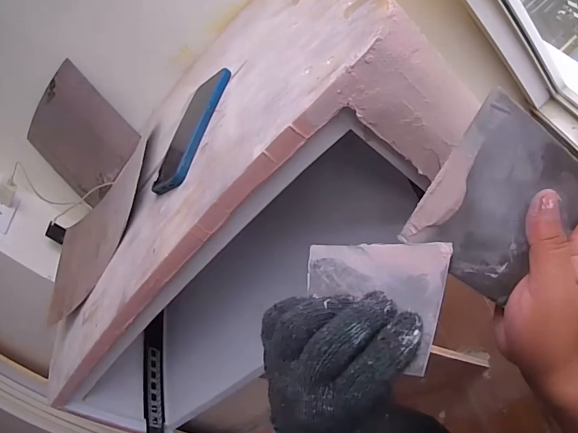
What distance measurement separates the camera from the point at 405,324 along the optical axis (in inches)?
9.89

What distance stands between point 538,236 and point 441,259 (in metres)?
0.073

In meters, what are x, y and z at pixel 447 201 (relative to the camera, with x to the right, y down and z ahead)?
(0.100, -0.009, 0.253)

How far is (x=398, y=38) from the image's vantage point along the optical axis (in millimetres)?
288

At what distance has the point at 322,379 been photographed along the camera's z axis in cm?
25.9

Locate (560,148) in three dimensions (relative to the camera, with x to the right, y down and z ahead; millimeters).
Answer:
(150, -36, 196)

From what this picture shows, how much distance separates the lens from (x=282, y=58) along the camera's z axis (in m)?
0.397

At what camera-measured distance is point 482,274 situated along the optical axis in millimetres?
248

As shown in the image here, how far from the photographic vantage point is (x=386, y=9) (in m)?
0.287

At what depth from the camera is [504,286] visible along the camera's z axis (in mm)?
241

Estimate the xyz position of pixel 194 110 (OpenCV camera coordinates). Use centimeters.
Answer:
(-12.4, -12.8, 51.4)

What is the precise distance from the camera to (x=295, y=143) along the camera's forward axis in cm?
32.5

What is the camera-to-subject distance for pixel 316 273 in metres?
0.333
